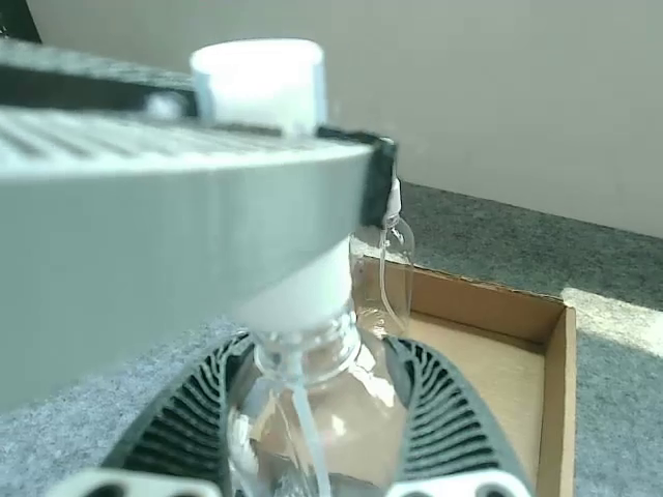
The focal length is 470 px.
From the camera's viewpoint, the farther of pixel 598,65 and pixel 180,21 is pixel 180,21.
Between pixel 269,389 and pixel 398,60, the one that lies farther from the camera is pixel 398,60.
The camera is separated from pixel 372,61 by 44 centimeters.
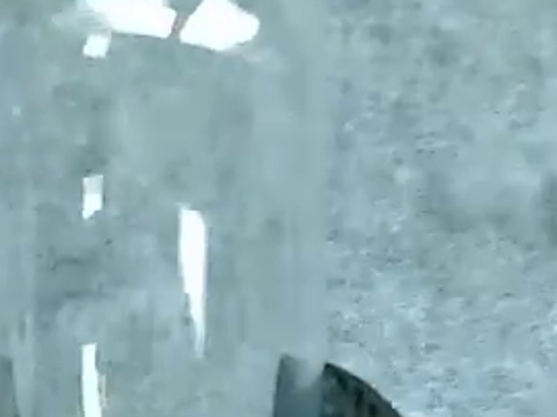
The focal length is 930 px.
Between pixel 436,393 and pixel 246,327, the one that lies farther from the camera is pixel 436,393.
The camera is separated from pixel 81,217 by 16 centimeters.
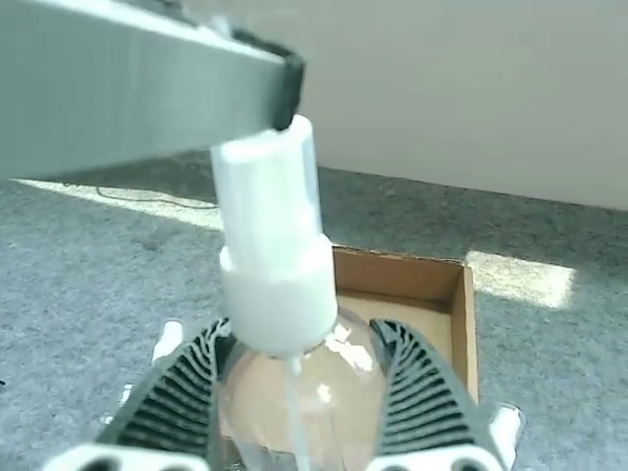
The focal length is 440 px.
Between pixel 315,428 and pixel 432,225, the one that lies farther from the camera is pixel 432,225.
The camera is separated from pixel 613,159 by 40 centimeters.
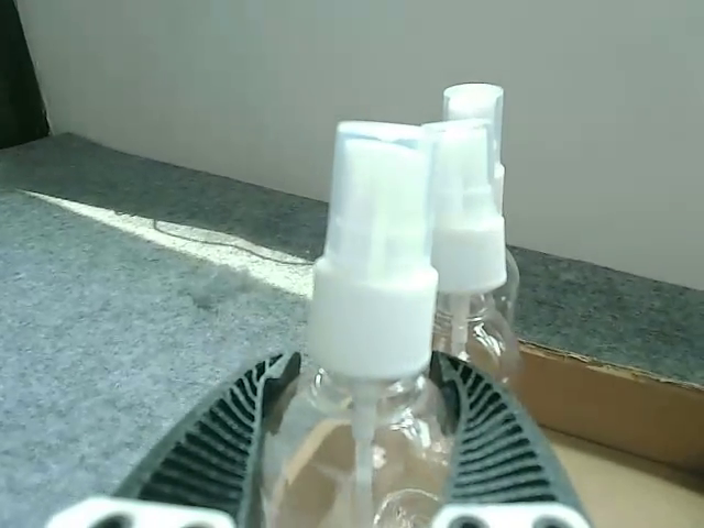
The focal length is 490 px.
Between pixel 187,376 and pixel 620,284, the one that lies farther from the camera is pixel 620,284.
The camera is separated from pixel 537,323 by 29 centimeters.
